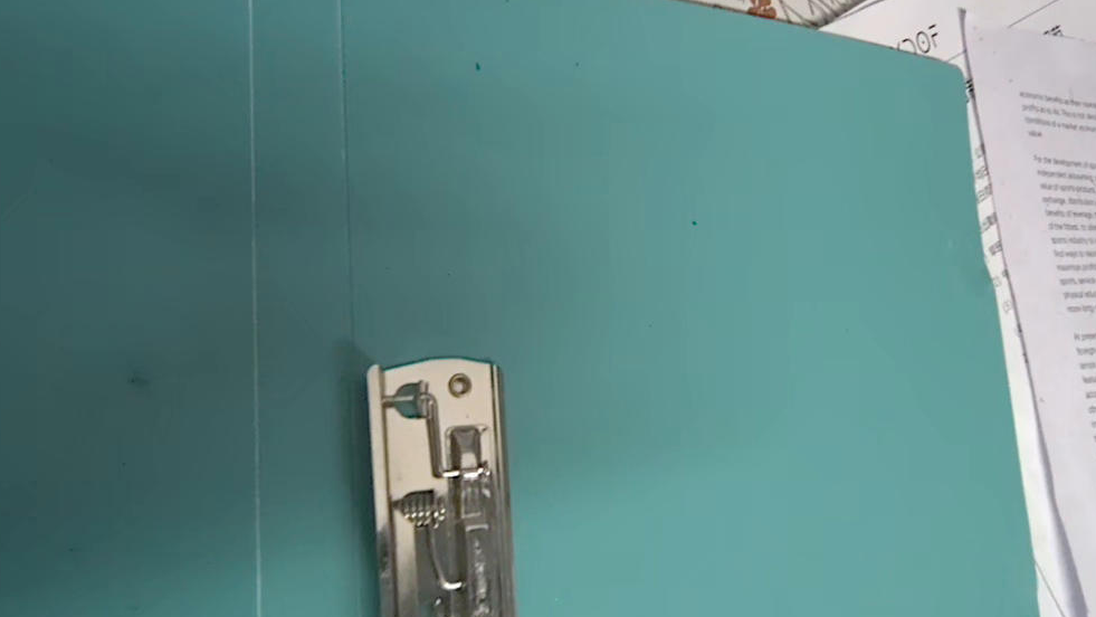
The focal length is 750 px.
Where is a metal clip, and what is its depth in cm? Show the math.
Position in the image: (441, 503)
Opposite edges: (382, 614), (515, 606)
Size in the image = sqrt((515 - 382)**2 + (614 - 606)**2) = 133 px
Real size ~ 3.1 cm
Depth = focal length * real size / size in the image = 750 * 3.1 / 133 = 17.5 cm
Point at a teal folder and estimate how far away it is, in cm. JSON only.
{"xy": [17, 177], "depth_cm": 15.3}
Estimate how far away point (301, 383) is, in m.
0.171
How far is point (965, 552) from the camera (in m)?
0.257
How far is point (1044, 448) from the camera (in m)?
0.285
